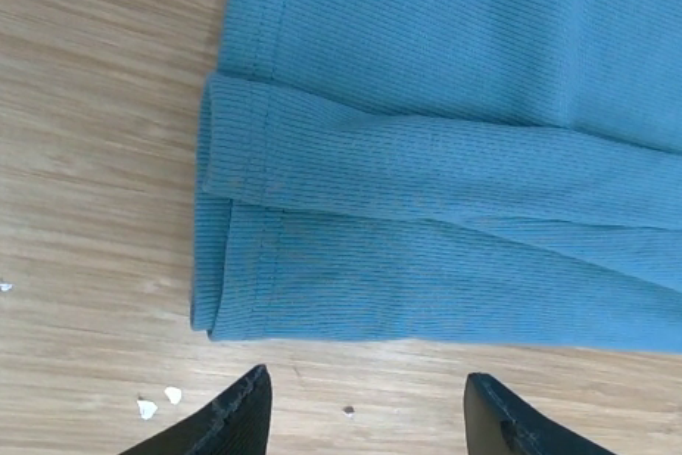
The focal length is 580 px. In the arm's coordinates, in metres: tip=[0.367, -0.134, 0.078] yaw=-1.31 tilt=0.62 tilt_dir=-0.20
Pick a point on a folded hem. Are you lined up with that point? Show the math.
Folded hem: pixel (355, 249)
Going straight down, the gripper lands at: (325, 317)
Error right in the image ~ 0.011 m
Error up in the image ~ 0.022 m
Image right, in the arm's axes = (cos(yaw), sin(yaw)) = (cos(-1.31), sin(-1.31)) = (0.258, -0.966)
Image up, in the arm's axes = (-sin(yaw), cos(yaw)) = (0.966, 0.258)
Move = error right * image right + error up * image up = 0.011 * (0.258, -0.966) + 0.022 * (0.966, 0.258) = (0.024, -0.005) m
Goal = tip + move = (0.367, -0.134) + (0.024, -0.005) = (0.391, -0.139) m
Distance to move = sqrt(0.024**2 + (-0.005)**2) = 0.025 m
Lined up (within 0.02 m)? 0.025 >= 0.02, so no
